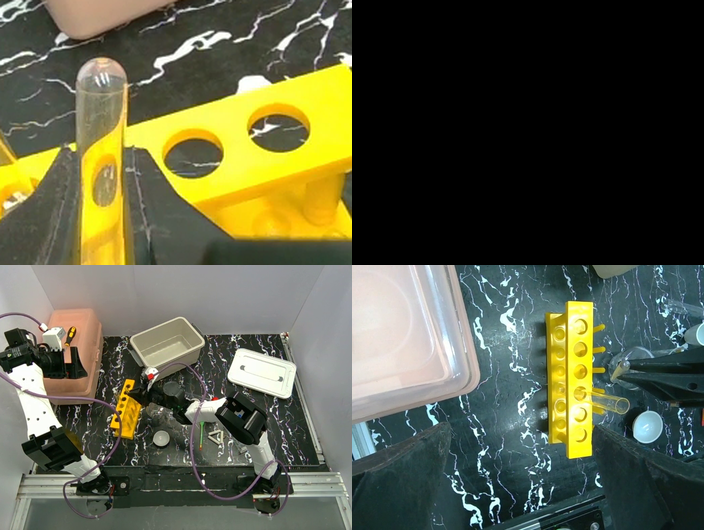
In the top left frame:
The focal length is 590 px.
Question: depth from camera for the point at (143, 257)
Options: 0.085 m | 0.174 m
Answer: 0.085 m

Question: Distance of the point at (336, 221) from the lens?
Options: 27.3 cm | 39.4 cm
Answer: 27.3 cm

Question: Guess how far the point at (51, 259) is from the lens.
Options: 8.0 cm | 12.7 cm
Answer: 8.0 cm

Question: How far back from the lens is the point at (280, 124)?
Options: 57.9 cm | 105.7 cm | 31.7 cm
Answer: 31.7 cm

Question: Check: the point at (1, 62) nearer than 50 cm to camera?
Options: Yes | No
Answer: Yes

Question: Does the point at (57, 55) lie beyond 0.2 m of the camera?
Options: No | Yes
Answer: Yes

